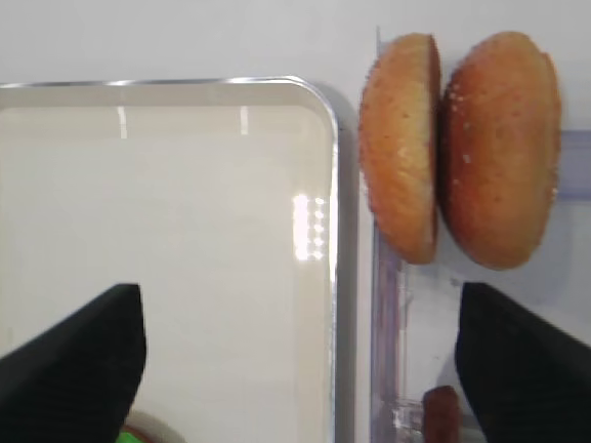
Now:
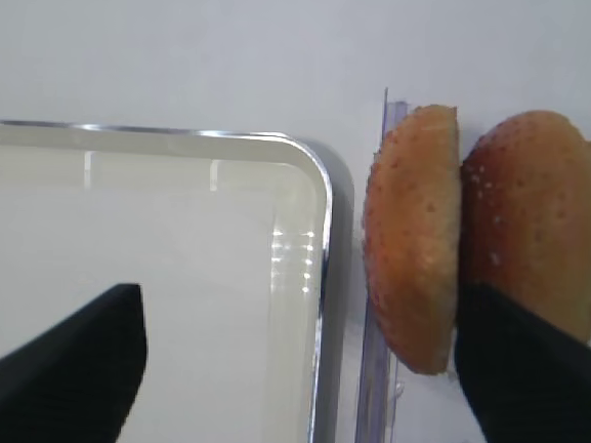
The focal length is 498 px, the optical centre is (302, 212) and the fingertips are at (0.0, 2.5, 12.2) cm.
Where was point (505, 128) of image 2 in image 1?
[475, 49]
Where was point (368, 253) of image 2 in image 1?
[362, 163]
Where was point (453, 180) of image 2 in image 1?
[423, 92]
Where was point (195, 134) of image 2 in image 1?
[217, 82]
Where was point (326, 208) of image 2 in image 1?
[333, 141]
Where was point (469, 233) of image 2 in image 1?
[447, 142]
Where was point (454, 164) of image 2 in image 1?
[424, 78]
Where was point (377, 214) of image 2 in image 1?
[365, 127]
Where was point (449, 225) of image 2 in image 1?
[421, 127]
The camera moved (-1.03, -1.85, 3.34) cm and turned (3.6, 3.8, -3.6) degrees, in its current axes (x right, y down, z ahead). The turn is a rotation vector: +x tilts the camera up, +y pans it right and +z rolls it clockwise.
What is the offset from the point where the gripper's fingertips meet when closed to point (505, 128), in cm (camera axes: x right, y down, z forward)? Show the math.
In image 1: (475, 49)
Lens distortion: small
With the camera's turn undone = (475, 49) rotated by (-3.6, -3.8, 3.6) degrees = (445, 96)
Disparity in x = 445 - 505 = -60 px
Pixels from centre = 445 - 302 = 143 px
Depth = (focal length × move right - pixels from centre × move ahead) / disparity = (498 × (-1.03) - 143 × 3.34) / (-60) = (-512.94 - 477.62) / (-60) = -990.56 / (-60) = 16.5 cm
Right of the camera = (x - centre x) × depth / focal length = (505 - 302) × 16.5 / 498 = 6.7 cm
Down from the camera = (y - centre y) × depth / focal length = (128 - 212) × 16.5 / 498 = -2.8 cm
Offset = (right, down, depth) - fingertips = (6.7, -2.8, 16.5) - (0.0, 2.5, 12.2) = (6.7, -5.3, 4.3) cm
Would closing now pinch that exact spot? no
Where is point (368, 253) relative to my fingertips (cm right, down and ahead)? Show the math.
In image 1: (362, 163)
Lens distortion: small
With the camera's turn undone = (362, 163) rotated by (-3.6, -3.8, 3.6) degrees = (330, 197)
Disparity in y = 197 - 253 = -56 px
Pixels from centre = 197 - 212 = -15 px
Depth = (focal length × move down - pixels from centre × move ahead) / disparity = (498 × (-1.85) - (-15) × 3.34) / (-56) = (-921.3 - (-50.1)) / (-56) = -871.2 / (-56) = 15.6 cm
Right of the camera = (x - centre x) × depth / focal length = (368 - 302) × 15.6 / 498 = 2.1 cm
Down from the camera = (y - centre y) × depth / focal length = (253 - 212) × 15.6 / 498 = 1.3 cm
Offset = (right, down, depth) - fingertips = (2.1, 1.3, 15.6) - (0.0, 2.5, 12.2) = (2.1, -1.2, 3.4) cm
Would closing now pinch that exact spot? no
